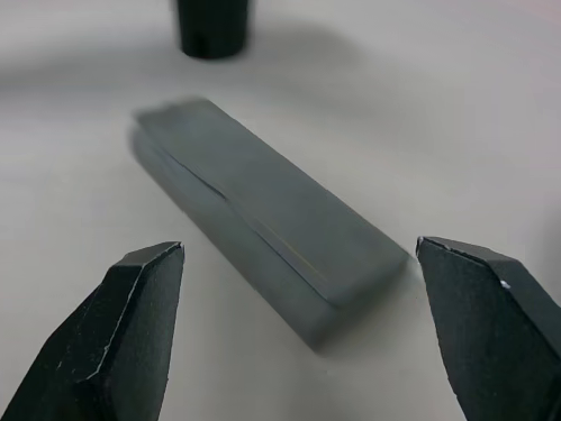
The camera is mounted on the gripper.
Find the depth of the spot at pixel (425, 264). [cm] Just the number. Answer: 10
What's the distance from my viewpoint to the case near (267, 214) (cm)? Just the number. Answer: 18
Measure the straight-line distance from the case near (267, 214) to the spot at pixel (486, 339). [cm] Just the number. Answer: 11
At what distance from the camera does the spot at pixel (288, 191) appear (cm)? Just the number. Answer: 19
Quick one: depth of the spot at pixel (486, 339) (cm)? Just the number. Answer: 8
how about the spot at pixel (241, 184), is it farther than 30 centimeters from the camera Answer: No
